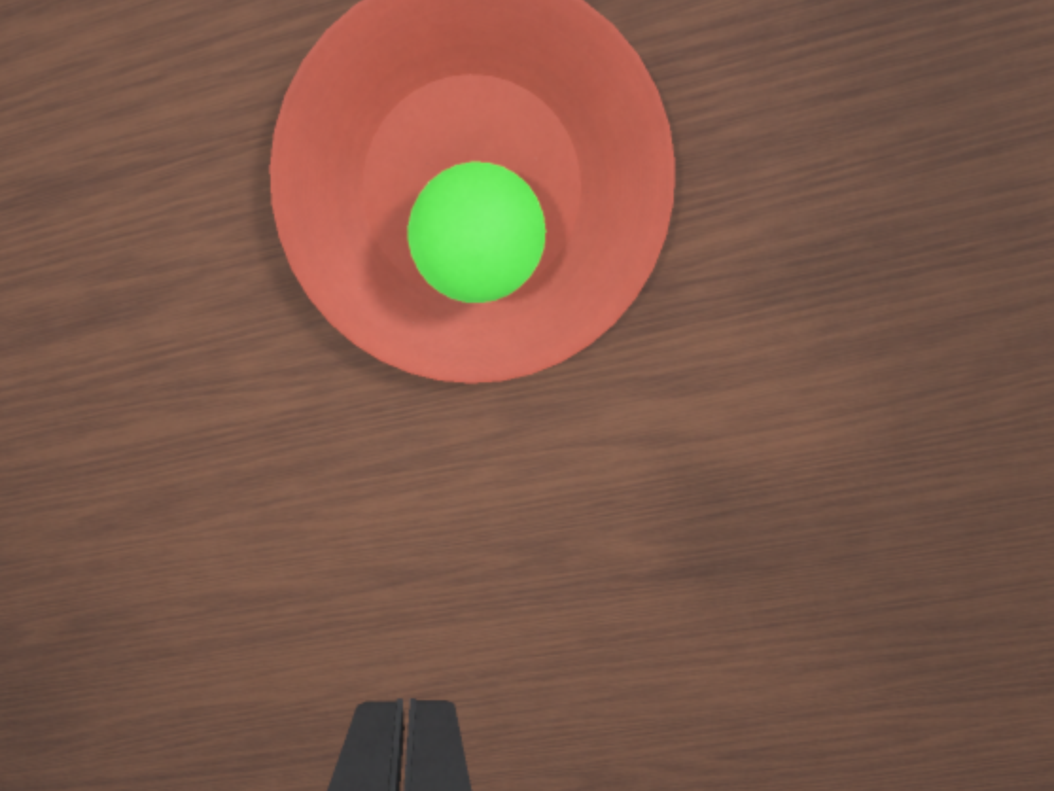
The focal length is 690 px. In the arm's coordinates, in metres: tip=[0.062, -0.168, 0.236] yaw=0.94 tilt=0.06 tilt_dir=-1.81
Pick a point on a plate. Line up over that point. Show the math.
Plate: pixel (458, 103)
Where the gripper would land: (463, 298)
Gap right in the picture: about -0.004 m
Gap up in the picture: about 0.084 m
Picture right, in the arm's axes = (cos(yaw), sin(yaw)) = (cos(0.94), sin(0.94)) = (0.590, 0.808)
Picture up, in the arm's axes = (-sin(yaw), cos(yaw)) = (-0.808, 0.590)
Move = gap right * picture right + gap up * picture up = -0.004 * (0.590, 0.808) + 0.084 * (-0.808, 0.590) = (-0.070, 0.046) m
Target = tip + move = (0.062, -0.168) + (-0.070, 0.046) = (-0.008, -0.122) m
Length of the move = sqrt((-0.070)^2 + 0.046^2) = 0.084 m
Lined up to begin with (within 0.02 m)? 0.084 >= 0.02, so no
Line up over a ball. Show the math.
Ball: pixel (475, 231)
Where the gripper would land: (463, 298)
Gap right in the picture: about 0.006 m
Gap up in the picture: about 0.036 m
Picture right, in the arm's axes = (cos(yaw), sin(yaw)) = (cos(0.94), sin(0.94)) = (0.590, 0.808)
Picture up, in the arm's axes = (-sin(yaw), cos(yaw)) = (-0.808, 0.590)
Move = gap right * picture right + gap up * picture up = 0.006 * (0.590, 0.808) + 0.036 * (-0.808, 0.590) = (-0.026, 0.026) m
Target = tip + move = (0.062, -0.168) + (-0.026, 0.026) = (0.036, -0.142) m
Length of the move = sqrt((-0.026)^2 + 0.026^2) = 0.037 m
Lined up to begin with (within 0.02 m)? 0.037 >= 0.02, so no
